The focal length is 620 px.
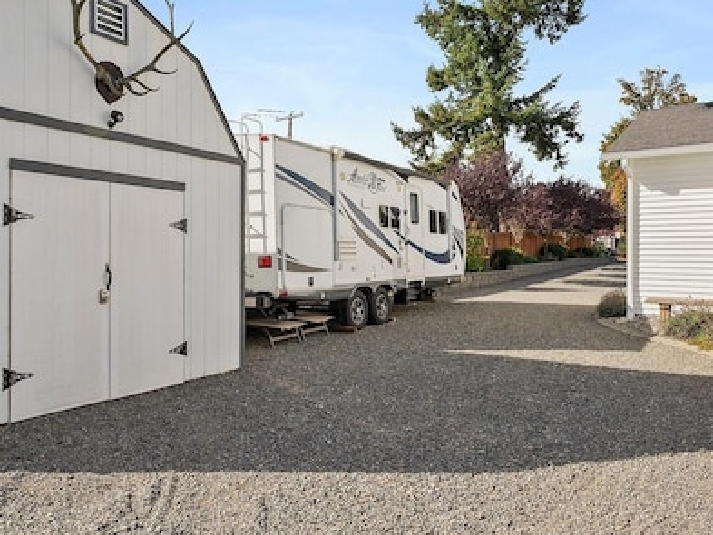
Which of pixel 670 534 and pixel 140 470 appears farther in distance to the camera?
pixel 140 470

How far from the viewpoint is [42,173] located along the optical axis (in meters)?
5.34

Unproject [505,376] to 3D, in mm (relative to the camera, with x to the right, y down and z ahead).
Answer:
(1736, 1278, 7526)

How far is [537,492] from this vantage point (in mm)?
4083

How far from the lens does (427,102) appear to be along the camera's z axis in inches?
1154

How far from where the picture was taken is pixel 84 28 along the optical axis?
5691 mm

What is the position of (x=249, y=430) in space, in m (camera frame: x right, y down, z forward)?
(-0.92, 1.39, 5.27)

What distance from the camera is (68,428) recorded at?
512 cm

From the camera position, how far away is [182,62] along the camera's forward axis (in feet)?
22.2

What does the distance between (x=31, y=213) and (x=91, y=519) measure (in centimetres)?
292

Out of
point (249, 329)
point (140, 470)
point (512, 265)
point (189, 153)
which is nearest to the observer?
point (140, 470)

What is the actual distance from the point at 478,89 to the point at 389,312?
62.8ft

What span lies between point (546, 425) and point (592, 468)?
1.05m

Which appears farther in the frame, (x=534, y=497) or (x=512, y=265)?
(x=512, y=265)

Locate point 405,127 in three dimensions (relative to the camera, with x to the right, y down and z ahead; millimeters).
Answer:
(2286, -6691, 29713)

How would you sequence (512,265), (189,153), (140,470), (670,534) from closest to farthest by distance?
(670,534)
(140,470)
(189,153)
(512,265)

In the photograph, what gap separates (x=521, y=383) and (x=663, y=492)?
3063 millimetres

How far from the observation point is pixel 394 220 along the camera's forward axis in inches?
479

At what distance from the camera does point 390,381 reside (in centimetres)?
719

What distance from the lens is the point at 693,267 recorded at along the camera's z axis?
11.0 m

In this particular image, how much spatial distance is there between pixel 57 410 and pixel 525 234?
26.5 m

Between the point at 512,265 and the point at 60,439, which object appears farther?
the point at 512,265

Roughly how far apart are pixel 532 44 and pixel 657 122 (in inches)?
717
